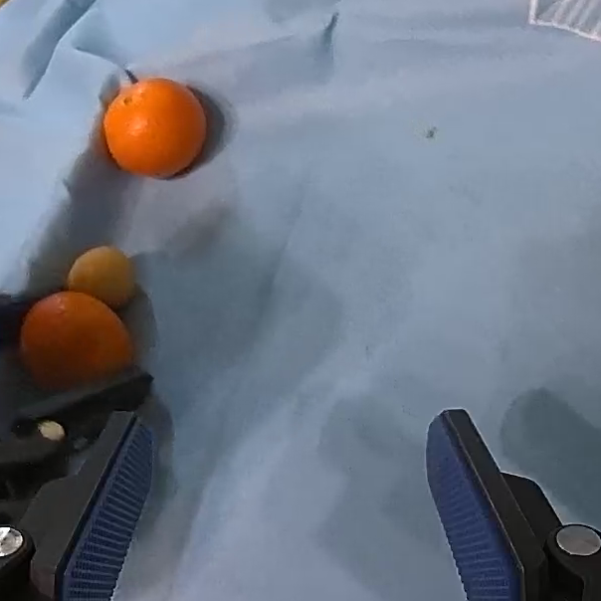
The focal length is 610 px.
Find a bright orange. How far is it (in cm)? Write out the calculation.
Pixel: (156, 122)
Edges: (154, 79), (154, 177)
Span in the image = 177 - 79 = 98 px
True span ~ 4.3 cm
Depth = focal length * true span / span in the image = 610 * 4.3 / 98 = 26.8 cm
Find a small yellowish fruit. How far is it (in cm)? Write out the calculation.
Pixel: (100, 271)
Edges: (75, 261), (136, 287)
Span in the image = sqrt((136 - 75)**2 + (287 - 261)**2) = 66 px
True span ~ 2.6 cm
Depth = focal length * true span / span in the image = 610 * 2.6 / 66 = 24.0 cm
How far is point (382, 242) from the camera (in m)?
0.207
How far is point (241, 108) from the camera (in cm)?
26.9
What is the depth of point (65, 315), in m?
0.197
